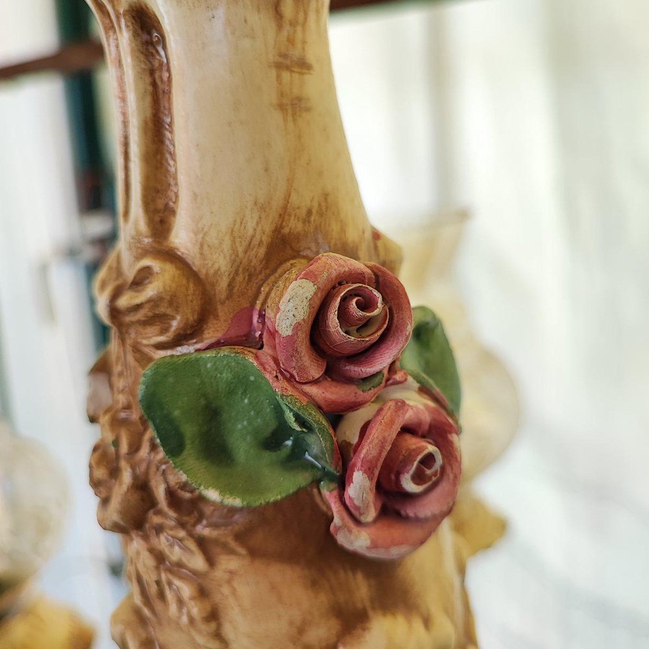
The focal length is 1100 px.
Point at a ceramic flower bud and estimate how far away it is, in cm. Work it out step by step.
Position in the image: (394, 472)
Endpoints: (371, 557), (416, 385)
Size in pixels = √((416 − 371)² + (557 − 385)²) = 178 px
Real size ≈ 4.1 cm
Distance = focal length × real size / size in pixels = 1100 × 4.1 / 178 = 25.3 cm
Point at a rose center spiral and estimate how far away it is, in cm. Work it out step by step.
Position in the image: (350, 320)
Endpoints: (322, 350), (378, 291)
Size in pixels = √((378 − 322)² + (350 − 291)²) = 81 px
Real size ≈ 1.8 cm
Distance = focal length × real size / size in pixels = 1100 × 1.8 / 81 = 24.4 cm
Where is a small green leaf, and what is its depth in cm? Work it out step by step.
Position in the image: (235, 427)
Endpoints: (143, 374), (328, 481)
Size in pixels = √((328 − 143)² + (481 − 374)²) = 214 px
Real size ≈ 4.9 cm
Distance = focal length × real size / size in pixels = 1100 × 4.9 / 214 = 25.2 cm
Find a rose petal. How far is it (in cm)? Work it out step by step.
Position in the image: (307, 311)
Endpoints: (285, 370), (337, 255)
Size in pixels = √((337 − 285)² + (370 − 255)²) = 126 px
Real size ≈ 2.8 cm
Distance = focal length × real size / size in pixels = 1100 × 2.8 / 126 = 24.4 cm
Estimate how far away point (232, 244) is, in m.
0.258
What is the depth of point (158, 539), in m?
0.265
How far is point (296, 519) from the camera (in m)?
0.256
